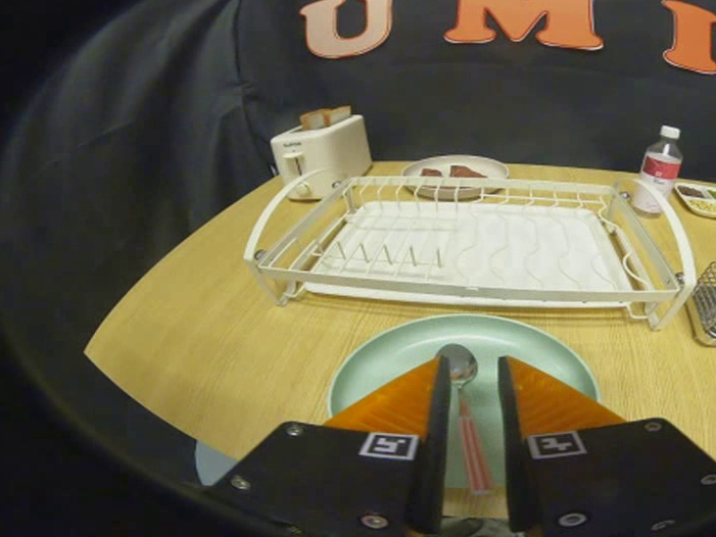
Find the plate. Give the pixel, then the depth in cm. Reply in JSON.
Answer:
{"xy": [402, 352], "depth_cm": 27.9}

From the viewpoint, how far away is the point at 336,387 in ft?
0.80

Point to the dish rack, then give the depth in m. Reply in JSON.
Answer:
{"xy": [471, 246], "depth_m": 0.395}

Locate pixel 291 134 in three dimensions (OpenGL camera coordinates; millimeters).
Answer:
(-133, 263, -545)

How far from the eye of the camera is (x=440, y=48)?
0.56m

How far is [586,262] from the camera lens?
1.076 ft

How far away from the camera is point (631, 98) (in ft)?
1.43

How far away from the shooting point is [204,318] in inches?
15.13

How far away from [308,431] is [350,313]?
0.868ft

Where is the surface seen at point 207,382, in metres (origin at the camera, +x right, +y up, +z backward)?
(-0.163, -0.130, -0.301)

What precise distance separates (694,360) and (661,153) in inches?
13.55

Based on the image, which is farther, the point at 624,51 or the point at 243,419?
the point at 624,51

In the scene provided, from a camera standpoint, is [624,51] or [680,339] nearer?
[680,339]

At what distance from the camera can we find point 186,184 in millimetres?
900

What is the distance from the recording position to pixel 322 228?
496 millimetres

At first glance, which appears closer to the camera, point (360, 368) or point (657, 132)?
point (360, 368)

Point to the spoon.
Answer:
[460,368]

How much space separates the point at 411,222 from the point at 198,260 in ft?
1.14

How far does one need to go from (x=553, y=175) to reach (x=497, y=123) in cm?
19.4

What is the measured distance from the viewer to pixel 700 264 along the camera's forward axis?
27.0 centimetres
